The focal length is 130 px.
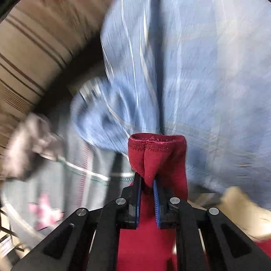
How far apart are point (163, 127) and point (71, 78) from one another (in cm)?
26.7

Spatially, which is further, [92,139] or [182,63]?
[92,139]

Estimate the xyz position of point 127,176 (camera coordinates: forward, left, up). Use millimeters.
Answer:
(230, 15, -77)

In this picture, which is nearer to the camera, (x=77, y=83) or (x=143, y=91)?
(x=143, y=91)

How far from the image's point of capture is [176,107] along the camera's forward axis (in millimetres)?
160

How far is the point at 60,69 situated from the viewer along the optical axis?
0.247 metres

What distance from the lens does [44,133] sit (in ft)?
0.733

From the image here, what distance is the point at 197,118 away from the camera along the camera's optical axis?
5.49 inches

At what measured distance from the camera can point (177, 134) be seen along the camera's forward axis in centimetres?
17.0

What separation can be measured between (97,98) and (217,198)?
10.72 inches

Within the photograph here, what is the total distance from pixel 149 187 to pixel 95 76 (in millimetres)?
282

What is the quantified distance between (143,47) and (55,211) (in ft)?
1.045

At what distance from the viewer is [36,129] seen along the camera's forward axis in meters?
0.212

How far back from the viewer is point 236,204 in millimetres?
119

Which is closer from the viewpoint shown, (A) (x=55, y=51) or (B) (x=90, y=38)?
(A) (x=55, y=51)

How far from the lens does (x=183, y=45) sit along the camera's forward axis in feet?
0.392

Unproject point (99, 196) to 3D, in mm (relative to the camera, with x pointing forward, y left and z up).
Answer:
(208, 68, -111)

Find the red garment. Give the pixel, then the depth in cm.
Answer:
(159,158), 9.0 cm
